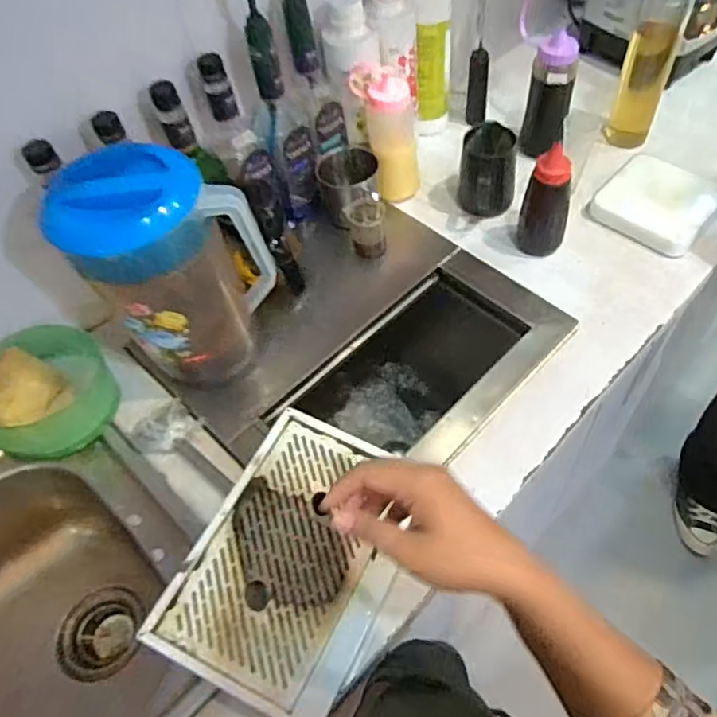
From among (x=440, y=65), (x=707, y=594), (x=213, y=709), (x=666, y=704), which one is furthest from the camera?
(x=707, y=594)

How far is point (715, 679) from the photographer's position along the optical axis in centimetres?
131.3

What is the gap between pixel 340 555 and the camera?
1.990 feet

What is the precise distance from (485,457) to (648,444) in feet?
3.275

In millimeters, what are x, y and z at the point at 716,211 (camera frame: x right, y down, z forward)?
(554, -227, 855)

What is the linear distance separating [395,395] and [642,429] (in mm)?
729

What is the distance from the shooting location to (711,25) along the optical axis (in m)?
1.007

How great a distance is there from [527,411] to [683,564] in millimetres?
1046

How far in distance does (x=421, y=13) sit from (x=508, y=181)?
0.282 meters

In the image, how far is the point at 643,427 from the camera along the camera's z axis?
144.9 centimetres

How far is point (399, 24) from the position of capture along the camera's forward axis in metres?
0.865

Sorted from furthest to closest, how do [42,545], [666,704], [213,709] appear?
[42,545]
[213,709]
[666,704]

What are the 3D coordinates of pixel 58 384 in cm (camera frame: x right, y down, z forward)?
(-37.2, 3.4, 77.0)

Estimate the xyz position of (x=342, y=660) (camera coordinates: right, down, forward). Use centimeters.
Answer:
(-1.3, 29.4, 56.2)

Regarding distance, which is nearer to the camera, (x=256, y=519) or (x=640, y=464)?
(x=256, y=519)

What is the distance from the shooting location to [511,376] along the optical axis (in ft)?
2.391

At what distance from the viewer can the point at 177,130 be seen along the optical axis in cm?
73.3

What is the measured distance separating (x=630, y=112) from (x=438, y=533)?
2.740 ft

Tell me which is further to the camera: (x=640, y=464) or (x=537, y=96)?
(x=640, y=464)

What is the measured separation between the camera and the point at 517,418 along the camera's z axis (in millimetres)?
700

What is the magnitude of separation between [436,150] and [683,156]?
16.67 inches

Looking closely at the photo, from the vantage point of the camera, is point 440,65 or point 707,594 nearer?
point 440,65

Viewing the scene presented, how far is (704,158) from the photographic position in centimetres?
95.0
